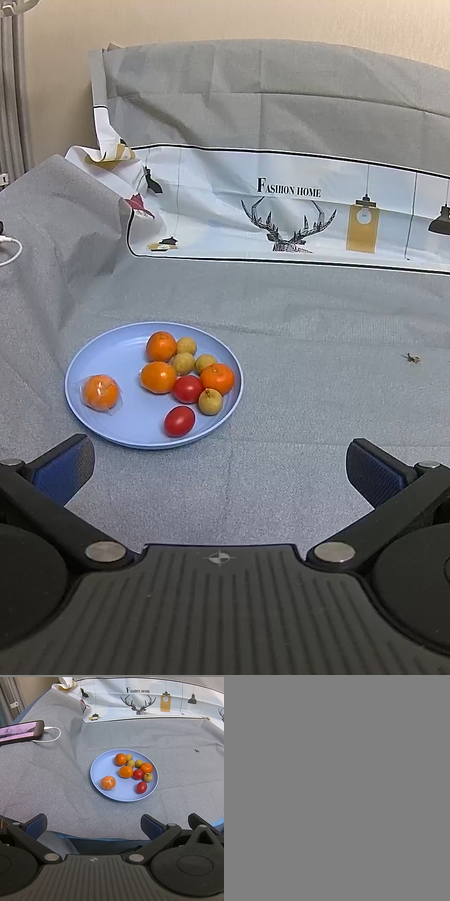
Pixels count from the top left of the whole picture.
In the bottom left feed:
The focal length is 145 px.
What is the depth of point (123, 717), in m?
0.640
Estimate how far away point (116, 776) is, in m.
0.423
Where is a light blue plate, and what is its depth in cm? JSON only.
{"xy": [98, 774], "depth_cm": 42.5}
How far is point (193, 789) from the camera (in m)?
0.376
